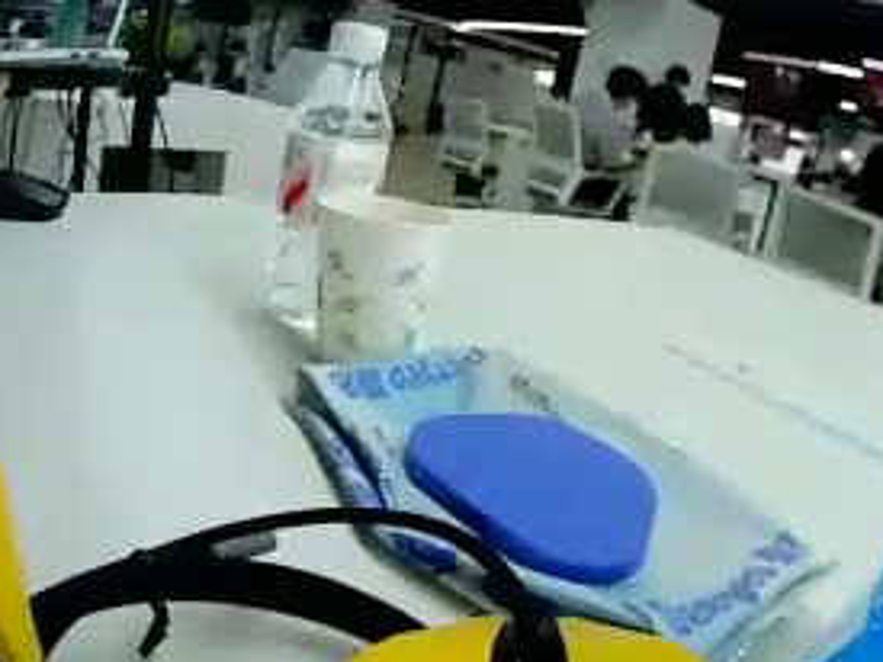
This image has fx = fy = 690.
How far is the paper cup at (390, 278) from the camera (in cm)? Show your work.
Actual span: about 5.6 cm
Opposite edges: (320, 277), (433, 280)
Apparent span = sqrt((433 - 320)^2 + (280 - 277)^2) = 113 px
Depth = focal length * actual span / apparent span = 690 * 5.6 / 113 = 34.2 cm
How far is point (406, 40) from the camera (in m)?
4.790
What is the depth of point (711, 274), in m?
0.861
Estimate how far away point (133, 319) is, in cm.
34.3
